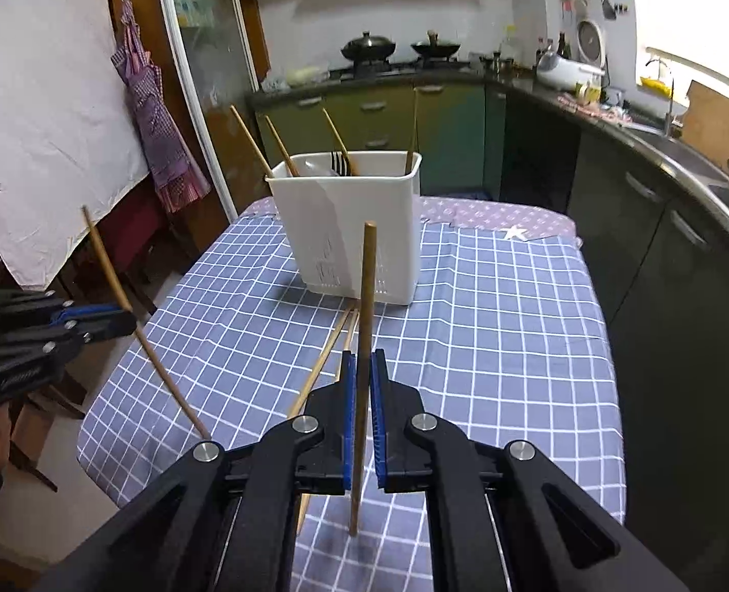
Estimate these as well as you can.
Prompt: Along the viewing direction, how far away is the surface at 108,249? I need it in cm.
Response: 99.0 centimetres

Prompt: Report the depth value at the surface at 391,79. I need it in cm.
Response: 134.6 centimetres

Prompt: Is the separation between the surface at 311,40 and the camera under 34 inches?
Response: No

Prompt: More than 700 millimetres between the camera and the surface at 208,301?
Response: No

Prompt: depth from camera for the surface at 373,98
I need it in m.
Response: 1.420 metres

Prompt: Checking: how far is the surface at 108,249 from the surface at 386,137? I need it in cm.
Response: 150.1 centimetres

